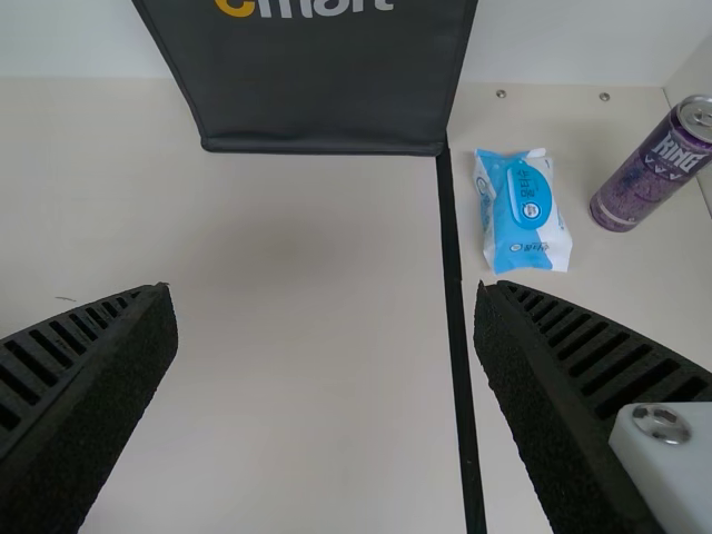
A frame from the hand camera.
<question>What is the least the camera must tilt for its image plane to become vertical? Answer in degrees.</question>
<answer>66 deg</answer>
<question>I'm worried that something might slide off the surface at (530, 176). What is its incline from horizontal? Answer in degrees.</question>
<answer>4 deg</answer>
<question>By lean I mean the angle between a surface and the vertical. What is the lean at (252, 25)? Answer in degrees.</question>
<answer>5 deg</answer>
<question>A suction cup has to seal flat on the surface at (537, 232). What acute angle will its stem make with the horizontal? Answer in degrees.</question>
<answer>59 deg</answer>
